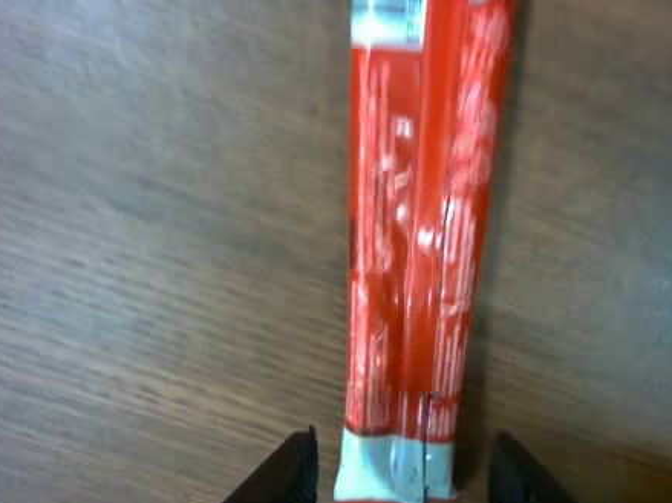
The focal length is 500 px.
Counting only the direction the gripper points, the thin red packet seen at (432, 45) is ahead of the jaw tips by 2.3 cm.
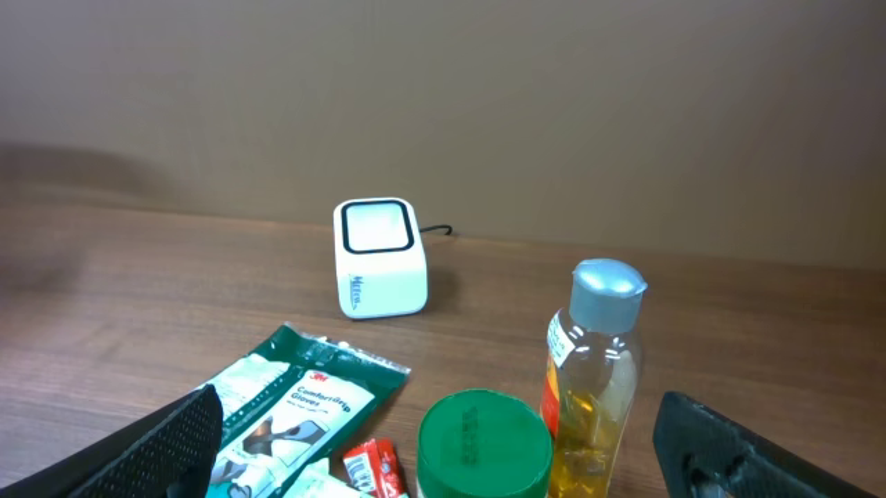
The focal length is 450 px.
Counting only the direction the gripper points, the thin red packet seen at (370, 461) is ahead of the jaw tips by 13.5 cm.
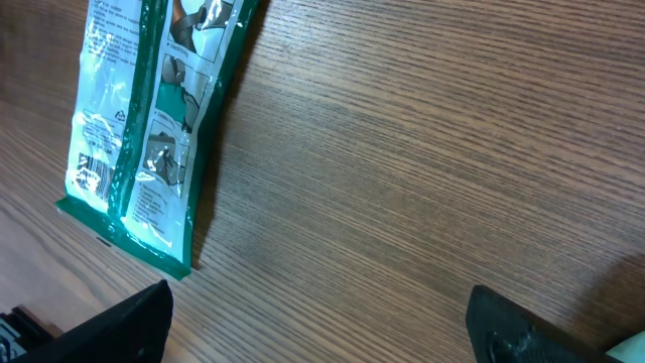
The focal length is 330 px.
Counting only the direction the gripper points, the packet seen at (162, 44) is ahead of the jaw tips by 16.1 cm.
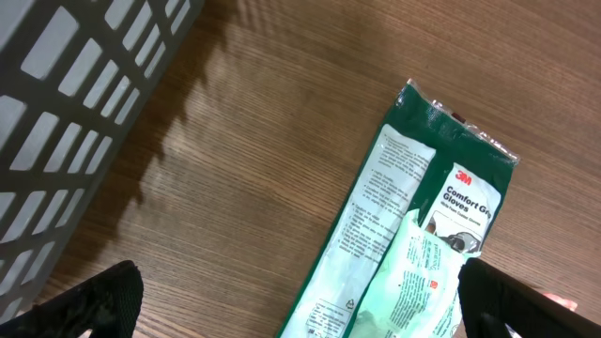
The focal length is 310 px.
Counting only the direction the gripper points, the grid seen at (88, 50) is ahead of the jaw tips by 7.3 cm.
